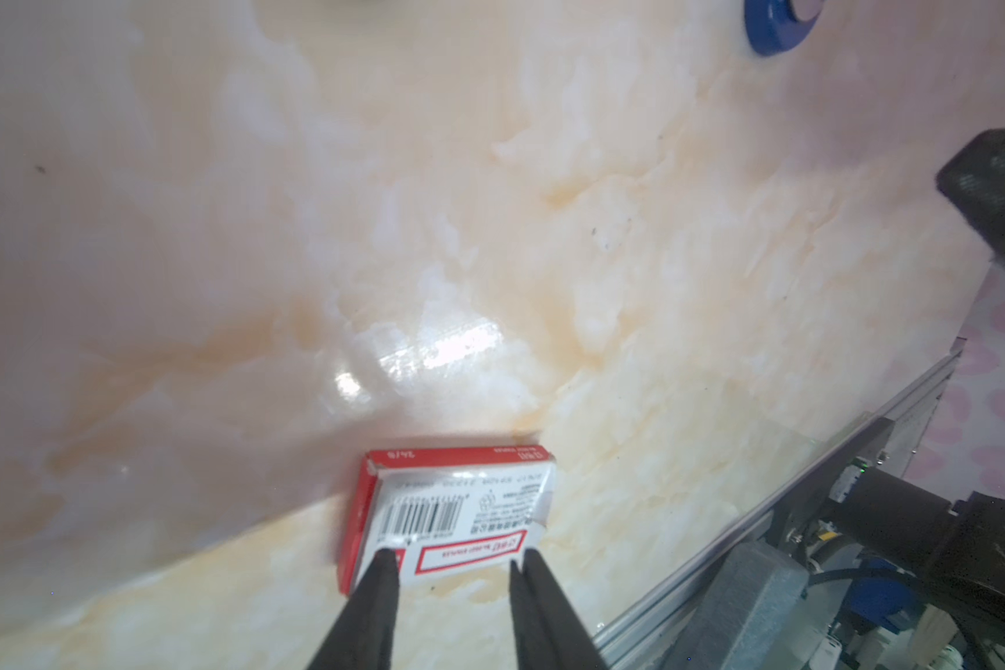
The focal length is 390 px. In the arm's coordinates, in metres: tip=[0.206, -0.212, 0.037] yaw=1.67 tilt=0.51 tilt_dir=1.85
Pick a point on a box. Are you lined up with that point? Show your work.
Box: at (455, 507)
Where the gripper would land: (414, 511)
Error right in the picture ≈ 0.014 m
Error up in the picture ≈ -0.004 m
Picture right, in the arm's axes = (cos(yaw), sin(yaw)) = (cos(1.67), sin(1.67)) = (-0.099, 0.995)
Picture up, in the arm's axes = (-sin(yaw), cos(yaw)) = (-0.995, -0.099)
Move = error right * picture right + error up * picture up = 0.014 * (-0.099, 0.995) + (-0.004) * (-0.995, -0.099) = (0.003, 0.014) m
Goal = tip + move = (0.206, -0.212) + (0.003, 0.014) = (0.209, -0.198) m
Length of the move = sqrt(0.003^2 + 0.014^2) = 0.014 m
Lined up (within 0.02 m)? 0.014 < 0.02, so yes
